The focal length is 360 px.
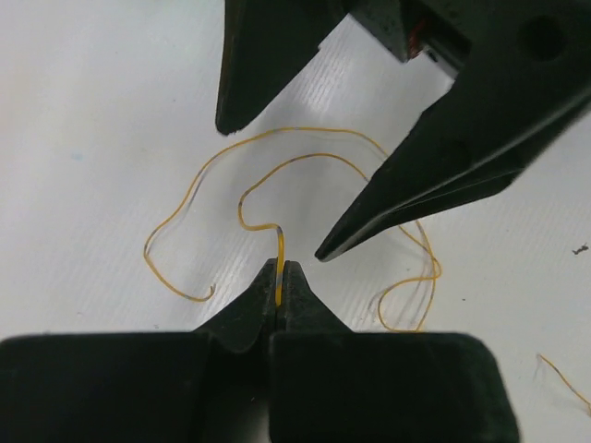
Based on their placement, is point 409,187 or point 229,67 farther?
point 229,67

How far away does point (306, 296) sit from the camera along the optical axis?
10.1cm

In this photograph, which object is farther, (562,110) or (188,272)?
(188,272)

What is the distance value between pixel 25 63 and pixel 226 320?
26.0cm

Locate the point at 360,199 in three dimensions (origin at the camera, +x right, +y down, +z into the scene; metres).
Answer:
(0.021, -0.009, 0.120)

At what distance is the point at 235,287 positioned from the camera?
243 millimetres

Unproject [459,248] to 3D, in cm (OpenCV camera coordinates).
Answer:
(11.2, 1.5, 25.1)

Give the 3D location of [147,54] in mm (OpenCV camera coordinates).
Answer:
(-102, -116, 242)

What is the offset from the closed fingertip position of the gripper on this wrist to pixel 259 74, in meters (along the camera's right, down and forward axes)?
(-0.010, -0.081, 0.003)

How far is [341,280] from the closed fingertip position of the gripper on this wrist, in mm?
105

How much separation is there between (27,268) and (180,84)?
15.9 centimetres

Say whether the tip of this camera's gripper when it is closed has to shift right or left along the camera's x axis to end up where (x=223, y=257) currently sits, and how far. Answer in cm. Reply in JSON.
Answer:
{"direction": "left", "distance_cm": 4.4}

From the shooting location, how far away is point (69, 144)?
23.9cm

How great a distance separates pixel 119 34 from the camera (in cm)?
24.1

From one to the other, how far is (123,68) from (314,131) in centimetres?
13.6

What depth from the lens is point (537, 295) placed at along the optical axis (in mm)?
254

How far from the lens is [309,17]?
0.481 ft

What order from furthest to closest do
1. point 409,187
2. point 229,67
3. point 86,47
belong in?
point 86,47
point 229,67
point 409,187

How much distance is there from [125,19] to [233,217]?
0.152 metres

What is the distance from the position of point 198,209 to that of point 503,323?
226mm

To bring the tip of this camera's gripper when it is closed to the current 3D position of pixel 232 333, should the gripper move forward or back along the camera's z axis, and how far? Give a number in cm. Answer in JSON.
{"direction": "back", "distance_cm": 7.4}

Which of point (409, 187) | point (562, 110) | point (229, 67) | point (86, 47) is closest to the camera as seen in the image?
point (562, 110)

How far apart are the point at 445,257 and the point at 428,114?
0.182 meters

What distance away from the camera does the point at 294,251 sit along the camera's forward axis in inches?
9.64

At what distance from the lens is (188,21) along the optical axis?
9.60 inches

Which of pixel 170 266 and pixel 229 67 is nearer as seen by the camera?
pixel 229 67

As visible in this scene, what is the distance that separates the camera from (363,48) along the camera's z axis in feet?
0.819
